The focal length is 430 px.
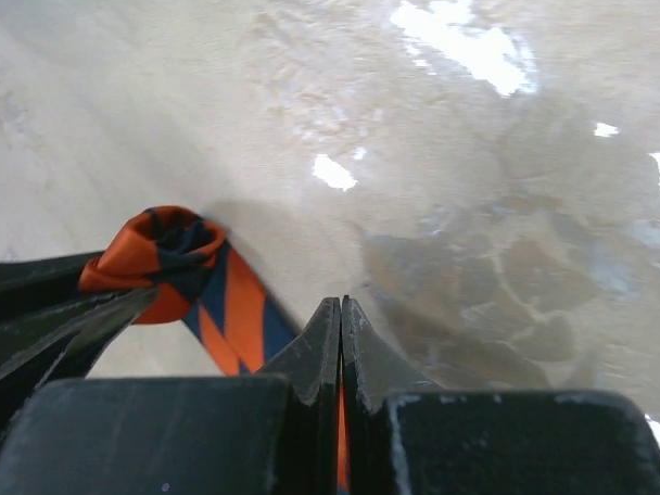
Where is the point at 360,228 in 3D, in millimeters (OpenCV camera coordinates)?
(12, -7, 167)

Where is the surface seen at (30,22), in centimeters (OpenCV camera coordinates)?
(-17.7, -13.4, 26.0)

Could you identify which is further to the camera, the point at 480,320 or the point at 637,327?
the point at 480,320

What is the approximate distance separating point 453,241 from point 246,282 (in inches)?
3.78

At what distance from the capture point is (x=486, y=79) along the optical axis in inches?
5.37

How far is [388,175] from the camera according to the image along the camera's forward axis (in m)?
0.158

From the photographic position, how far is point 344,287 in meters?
0.175

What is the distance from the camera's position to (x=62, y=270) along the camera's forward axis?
15.2 centimetres

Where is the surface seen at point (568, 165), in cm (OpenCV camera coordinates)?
(7.3, -2.5, 12.8)

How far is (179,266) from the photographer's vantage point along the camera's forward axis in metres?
0.175

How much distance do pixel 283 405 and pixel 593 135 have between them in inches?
5.03

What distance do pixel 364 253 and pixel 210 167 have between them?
0.088 meters

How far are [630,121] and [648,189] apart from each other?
2.0 centimetres

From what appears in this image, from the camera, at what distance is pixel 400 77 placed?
15.1 centimetres

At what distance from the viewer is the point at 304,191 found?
0.178m

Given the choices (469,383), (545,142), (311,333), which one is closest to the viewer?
(311,333)

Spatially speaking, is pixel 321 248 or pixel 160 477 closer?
pixel 160 477

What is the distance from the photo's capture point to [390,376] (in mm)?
82

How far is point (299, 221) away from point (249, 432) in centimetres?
15.2

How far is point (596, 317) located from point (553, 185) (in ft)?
0.143

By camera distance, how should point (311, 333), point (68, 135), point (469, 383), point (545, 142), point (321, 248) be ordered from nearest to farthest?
point (311, 333)
point (545, 142)
point (469, 383)
point (321, 248)
point (68, 135)

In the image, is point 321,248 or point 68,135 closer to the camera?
point 321,248

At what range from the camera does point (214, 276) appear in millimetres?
201
